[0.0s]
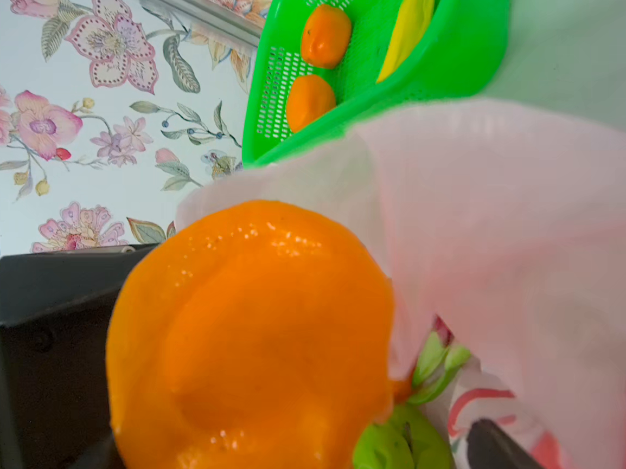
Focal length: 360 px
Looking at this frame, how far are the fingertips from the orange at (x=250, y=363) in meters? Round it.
0.03 meters
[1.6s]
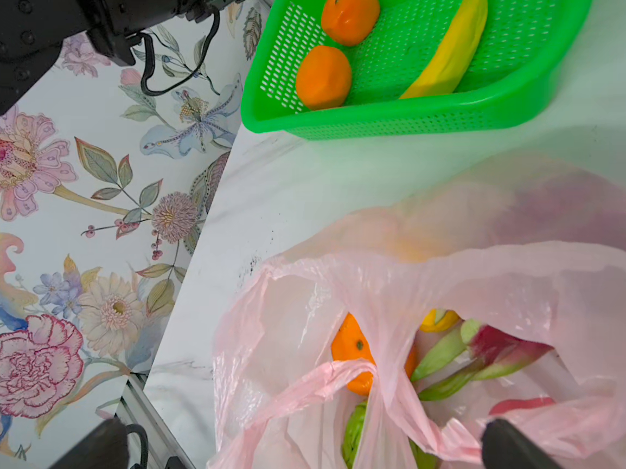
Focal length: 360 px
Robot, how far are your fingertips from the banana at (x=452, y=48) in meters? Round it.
0.37 meters
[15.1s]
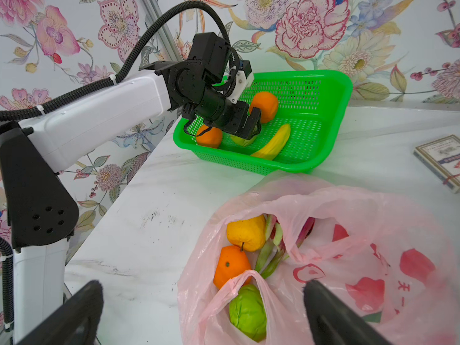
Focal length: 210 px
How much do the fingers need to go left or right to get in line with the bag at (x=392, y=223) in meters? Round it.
Right: 0.22 meters
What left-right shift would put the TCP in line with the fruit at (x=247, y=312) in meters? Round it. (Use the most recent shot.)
Right: 0.07 meters
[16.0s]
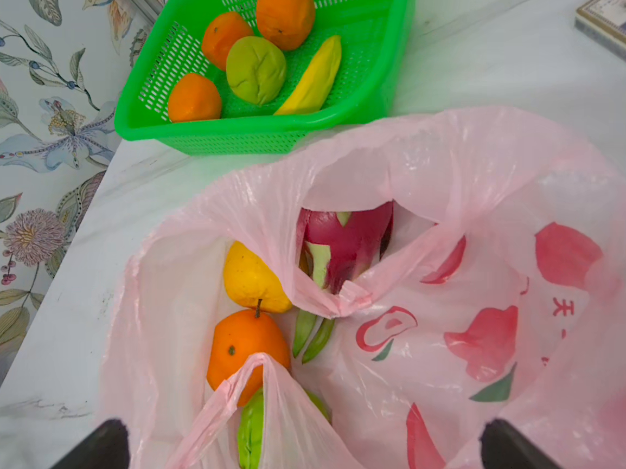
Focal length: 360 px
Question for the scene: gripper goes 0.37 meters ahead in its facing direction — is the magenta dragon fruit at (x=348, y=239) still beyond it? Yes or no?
No
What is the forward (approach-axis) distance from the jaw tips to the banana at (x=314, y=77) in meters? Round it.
0.37 meters
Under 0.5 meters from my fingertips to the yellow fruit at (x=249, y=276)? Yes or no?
Yes
